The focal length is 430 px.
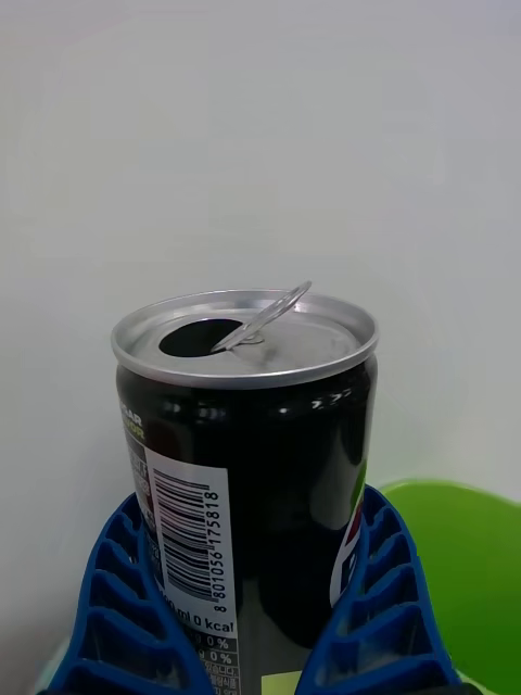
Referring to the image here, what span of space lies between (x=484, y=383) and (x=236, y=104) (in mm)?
259

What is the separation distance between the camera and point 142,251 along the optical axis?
6.88 inches

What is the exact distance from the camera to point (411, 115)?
0.207 meters

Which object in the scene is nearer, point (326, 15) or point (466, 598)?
point (326, 15)

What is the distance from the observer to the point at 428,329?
0.265 meters

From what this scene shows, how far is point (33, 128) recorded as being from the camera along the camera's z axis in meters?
0.148

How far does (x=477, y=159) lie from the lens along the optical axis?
0.766ft

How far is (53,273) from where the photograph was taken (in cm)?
16.3

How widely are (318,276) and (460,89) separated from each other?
11.8 cm

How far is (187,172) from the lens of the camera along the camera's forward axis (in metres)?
0.172

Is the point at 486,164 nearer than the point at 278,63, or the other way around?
the point at 278,63

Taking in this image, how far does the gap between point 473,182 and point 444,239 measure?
3.4 centimetres

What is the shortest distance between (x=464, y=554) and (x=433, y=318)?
0.192 metres

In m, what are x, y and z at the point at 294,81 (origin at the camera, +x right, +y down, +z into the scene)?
(0.015, -0.112, 0.177)

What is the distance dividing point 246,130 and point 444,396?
0.220 m

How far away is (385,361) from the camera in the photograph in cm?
26.0

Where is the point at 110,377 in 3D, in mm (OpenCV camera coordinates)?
(-65, 12, 187)

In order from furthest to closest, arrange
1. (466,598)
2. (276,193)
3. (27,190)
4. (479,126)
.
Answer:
(466,598), (479,126), (276,193), (27,190)

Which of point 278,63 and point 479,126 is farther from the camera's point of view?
point 479,126

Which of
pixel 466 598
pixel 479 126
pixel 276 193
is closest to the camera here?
pixel 276 193

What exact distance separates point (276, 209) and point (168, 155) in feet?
0.172

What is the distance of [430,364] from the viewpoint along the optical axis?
279 mm

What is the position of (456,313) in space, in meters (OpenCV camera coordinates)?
(0.126, -0.023, 0.271)
